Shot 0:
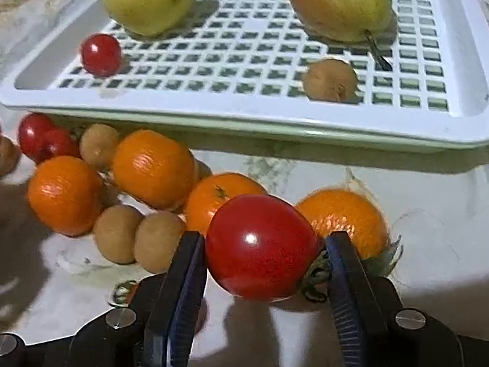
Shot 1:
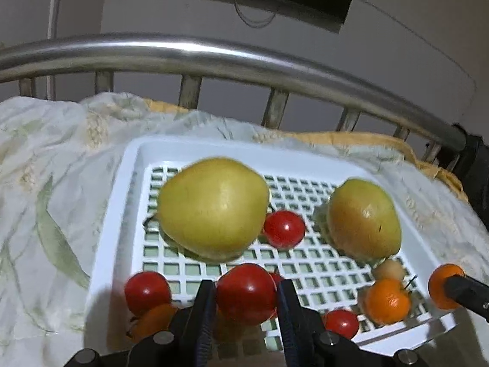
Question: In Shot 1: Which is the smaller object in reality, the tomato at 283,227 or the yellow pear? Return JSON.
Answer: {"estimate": "tomato"}

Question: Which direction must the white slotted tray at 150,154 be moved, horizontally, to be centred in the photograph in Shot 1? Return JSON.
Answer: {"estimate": "right"}

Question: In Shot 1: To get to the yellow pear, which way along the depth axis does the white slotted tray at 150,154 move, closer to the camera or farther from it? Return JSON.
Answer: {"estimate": "closer"}

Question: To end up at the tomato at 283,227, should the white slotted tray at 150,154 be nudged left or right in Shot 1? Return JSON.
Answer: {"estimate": "right"}

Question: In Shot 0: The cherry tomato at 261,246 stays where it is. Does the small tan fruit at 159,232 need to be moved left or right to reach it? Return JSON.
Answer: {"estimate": "right"}

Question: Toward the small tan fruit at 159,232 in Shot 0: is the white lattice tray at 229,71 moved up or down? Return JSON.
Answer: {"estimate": "down"}

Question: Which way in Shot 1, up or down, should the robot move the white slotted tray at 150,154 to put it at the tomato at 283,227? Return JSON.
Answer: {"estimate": "down"}

